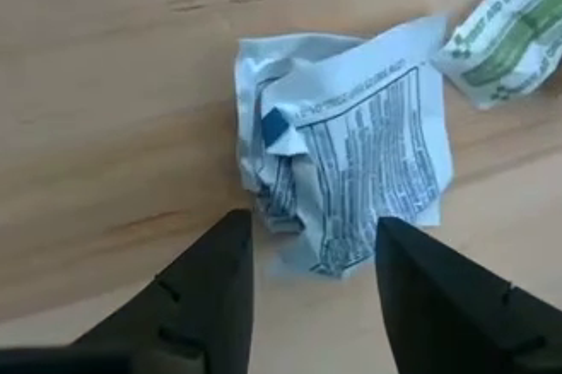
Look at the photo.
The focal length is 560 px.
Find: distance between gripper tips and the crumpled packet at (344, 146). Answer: The crumpled packet at (344, 146) is 1.9 centimetres away.
